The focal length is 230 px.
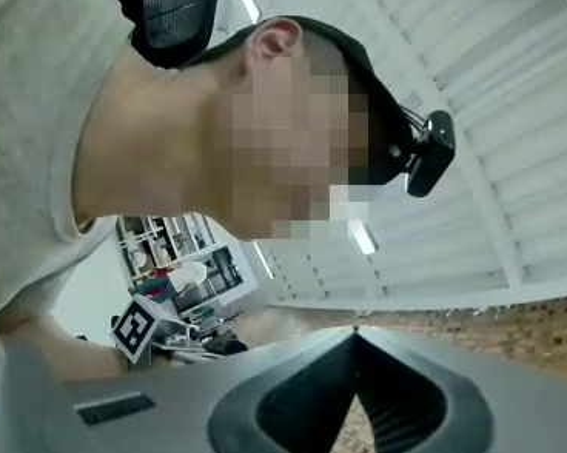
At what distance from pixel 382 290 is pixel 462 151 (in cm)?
202.1

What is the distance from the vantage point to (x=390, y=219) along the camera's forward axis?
227.2 centimetres

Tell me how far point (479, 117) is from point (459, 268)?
4.474ft

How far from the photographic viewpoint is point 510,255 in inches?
45.75

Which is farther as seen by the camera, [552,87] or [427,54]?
[427,54]

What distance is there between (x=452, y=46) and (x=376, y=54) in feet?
2.318

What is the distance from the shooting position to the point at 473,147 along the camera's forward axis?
4.202ft

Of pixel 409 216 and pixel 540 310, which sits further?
pixel 409 216

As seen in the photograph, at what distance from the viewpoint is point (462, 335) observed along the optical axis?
110.8 centimetres

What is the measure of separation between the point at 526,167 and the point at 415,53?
49.63 inches

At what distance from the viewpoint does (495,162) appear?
1.175 m

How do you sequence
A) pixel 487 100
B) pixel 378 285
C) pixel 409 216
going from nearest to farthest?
1. pixel 487 100
2. pixel 409 216
3. pixel 378 285

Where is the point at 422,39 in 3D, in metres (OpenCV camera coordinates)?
(0.996, -1.497, 1.277)

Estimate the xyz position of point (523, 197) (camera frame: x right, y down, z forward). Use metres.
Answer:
(1.650, -0.189, 1.065)

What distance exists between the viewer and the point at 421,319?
1601 mm

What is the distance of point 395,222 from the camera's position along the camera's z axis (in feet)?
7.313

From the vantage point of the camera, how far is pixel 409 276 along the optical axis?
7.590 ft

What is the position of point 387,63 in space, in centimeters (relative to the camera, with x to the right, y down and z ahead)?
(82.8, -143.6, 161.6)

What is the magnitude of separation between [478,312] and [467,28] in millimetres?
2073

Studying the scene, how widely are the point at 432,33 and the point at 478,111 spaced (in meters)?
0.738

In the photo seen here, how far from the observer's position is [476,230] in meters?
1.477

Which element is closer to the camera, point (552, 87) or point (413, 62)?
point (552, 87)

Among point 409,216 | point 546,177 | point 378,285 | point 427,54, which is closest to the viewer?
point 546,177
